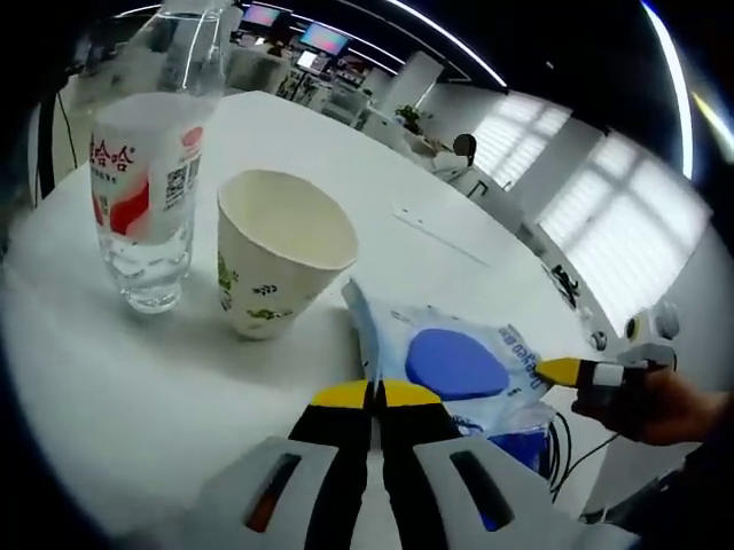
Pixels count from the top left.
Query: If you measured from the camera, would the surface at (364,112) or the surface at (372,80) be closer?
Result: The surface at (364,112)
Query: which one is more distant the surface at (374,127) or the surface at (319,386)
Result: The surface at (374,127)
Query: Between the surface at (458,73) and the surface at (250,246), which is at greater depth?
Result: The surface at (458,73)
Query: how far between the surface at (458,73) and the surface at (372,80)
Result: 2.17 m
Query: If I'm looking through this camera, how far away is the surface at (356,298)?
Result: 0.17 m
Query: What distance is there between the surface at (356,298) and the surface at (319,386)?
Result: 0.07 m
Query: Can you estimate how far the surface at (374,127) is from the surface at (250,246)?
Result: 3.11 m
